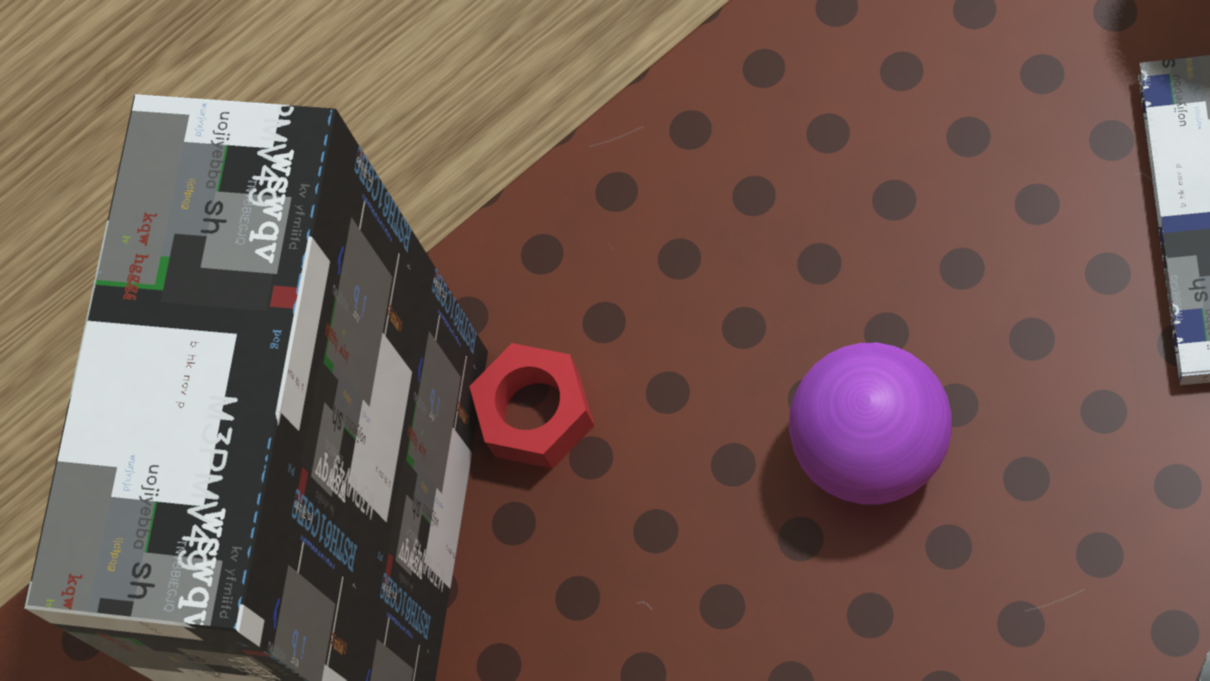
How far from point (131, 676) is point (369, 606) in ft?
0.507

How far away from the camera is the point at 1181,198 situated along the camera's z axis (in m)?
0.871

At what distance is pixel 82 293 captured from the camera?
1.952 m

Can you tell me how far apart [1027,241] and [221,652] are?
356mm

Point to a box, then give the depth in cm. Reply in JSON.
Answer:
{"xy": [259, 412], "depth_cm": 66.6}

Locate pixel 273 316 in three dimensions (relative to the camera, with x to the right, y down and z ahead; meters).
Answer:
(-0.093, -0.007, 0.674)

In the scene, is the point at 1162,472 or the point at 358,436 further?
the point at 1162,472

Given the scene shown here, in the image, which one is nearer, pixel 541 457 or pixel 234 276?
pixel 234 276

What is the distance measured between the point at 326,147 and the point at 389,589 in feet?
0.570

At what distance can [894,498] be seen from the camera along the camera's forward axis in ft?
2.739

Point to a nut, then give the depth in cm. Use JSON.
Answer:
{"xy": [512, 378], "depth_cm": 88.6}

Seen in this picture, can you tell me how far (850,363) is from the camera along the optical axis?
828mm

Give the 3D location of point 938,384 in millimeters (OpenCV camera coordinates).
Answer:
(115, 15, 835)

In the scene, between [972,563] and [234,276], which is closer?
[234,276]

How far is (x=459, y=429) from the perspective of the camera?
2.855 ft

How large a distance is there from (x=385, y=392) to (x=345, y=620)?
0.245 ft

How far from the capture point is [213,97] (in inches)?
78.40

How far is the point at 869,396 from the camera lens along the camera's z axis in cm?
81.8

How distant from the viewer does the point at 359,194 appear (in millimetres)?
723
